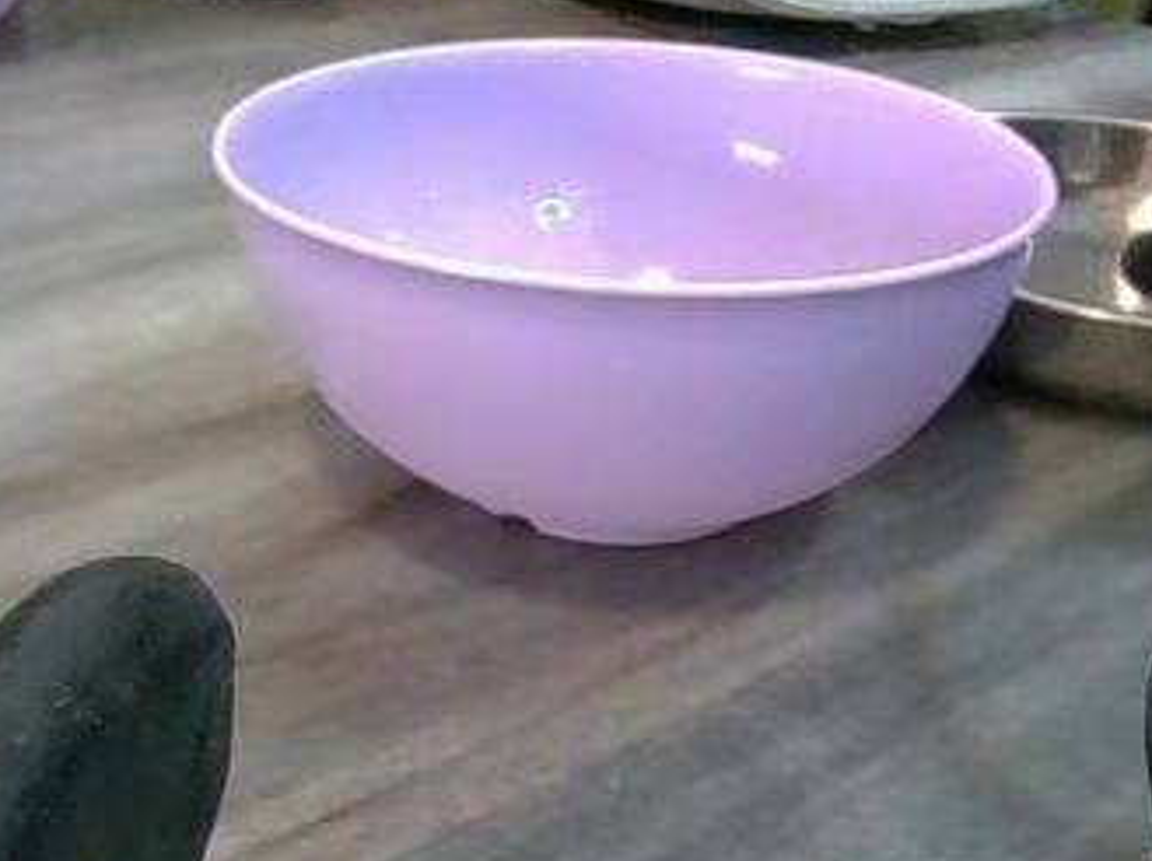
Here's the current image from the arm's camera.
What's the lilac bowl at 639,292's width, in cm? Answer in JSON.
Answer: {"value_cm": 11.7}
